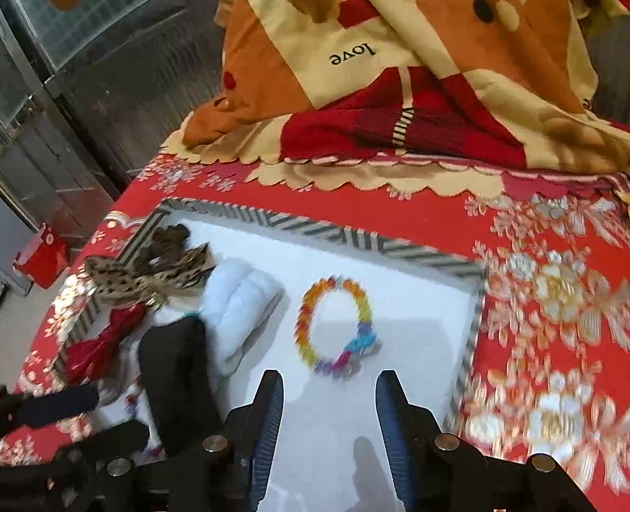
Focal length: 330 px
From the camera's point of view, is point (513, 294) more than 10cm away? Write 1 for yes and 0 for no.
1
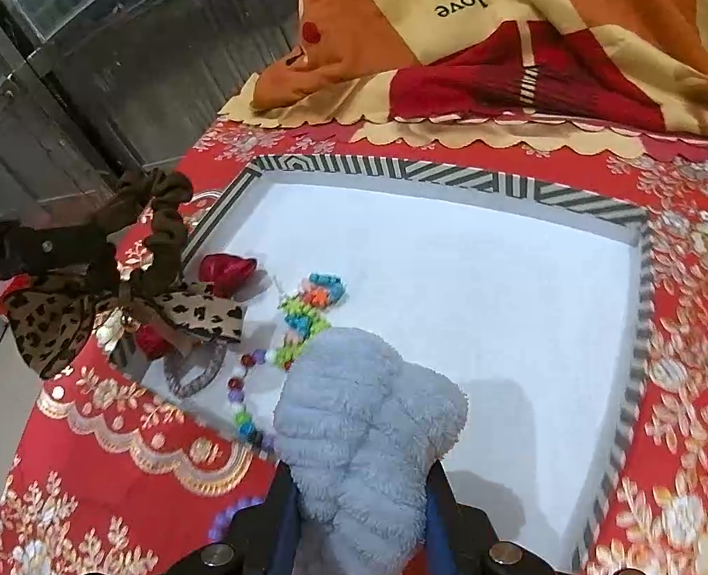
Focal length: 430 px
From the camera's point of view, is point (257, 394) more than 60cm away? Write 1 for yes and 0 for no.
0
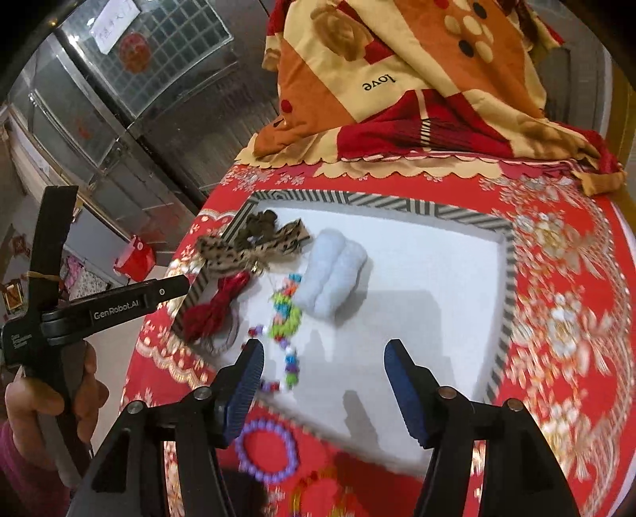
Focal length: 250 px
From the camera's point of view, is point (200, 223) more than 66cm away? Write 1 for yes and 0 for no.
0
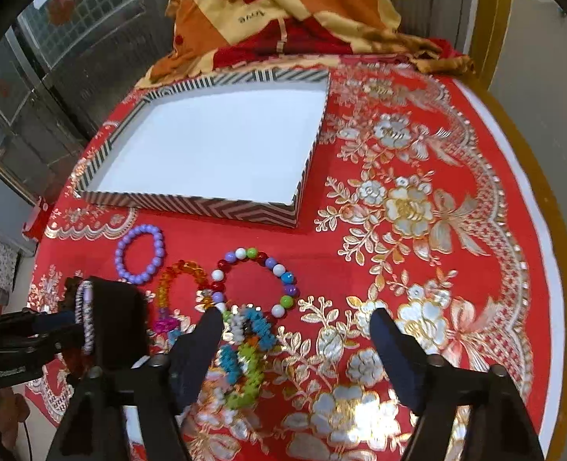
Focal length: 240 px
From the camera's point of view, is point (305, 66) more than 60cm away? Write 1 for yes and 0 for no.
0
